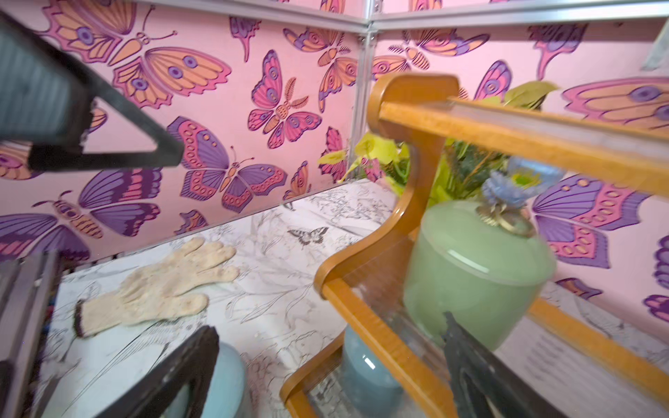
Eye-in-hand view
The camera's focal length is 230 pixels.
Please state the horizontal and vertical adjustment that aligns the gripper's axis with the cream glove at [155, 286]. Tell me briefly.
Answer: Shift 27.2 centimeters to the left and 18.0 centimeters down.
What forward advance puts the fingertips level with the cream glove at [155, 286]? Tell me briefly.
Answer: About 21.0 centimeters.
